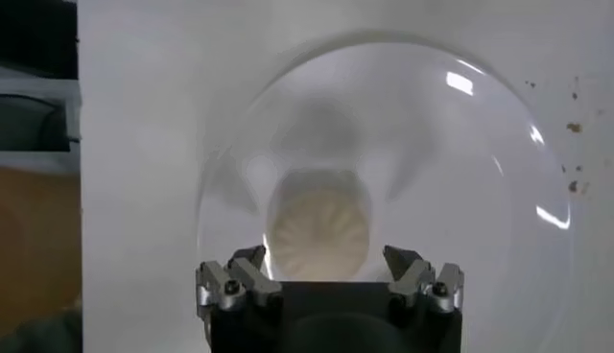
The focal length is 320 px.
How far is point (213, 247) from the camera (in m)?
0.26
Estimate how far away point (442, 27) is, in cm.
28.0
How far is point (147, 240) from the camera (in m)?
0.26
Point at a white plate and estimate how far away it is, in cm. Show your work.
Location: (389, 111)
Opposite edges: (238, 125), (571, 241)
Size in pixels = √((571 − 238)² + (241 − 125)²) = 353 px
Physical size ≈ 30.1 cm
Distance from the camera = focal length × physical size ÷ size in pixels = 320 × 30.1 ÷ 353 = 27.3 cm
